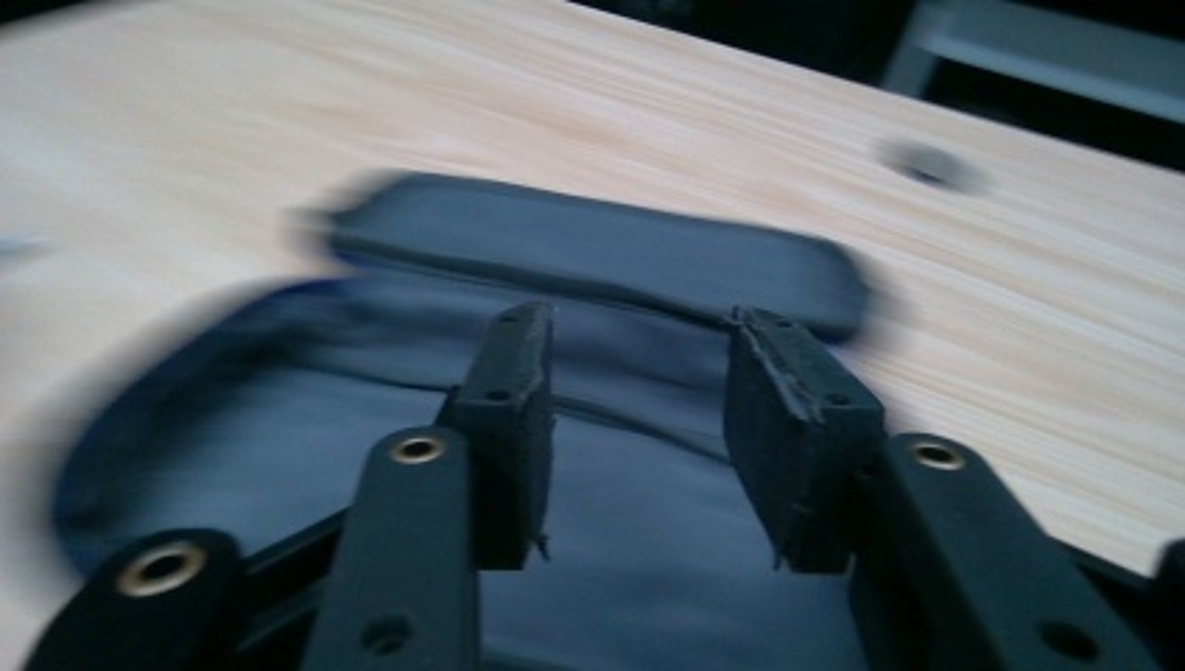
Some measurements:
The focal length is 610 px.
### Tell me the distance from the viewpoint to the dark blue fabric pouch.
7.8 inches

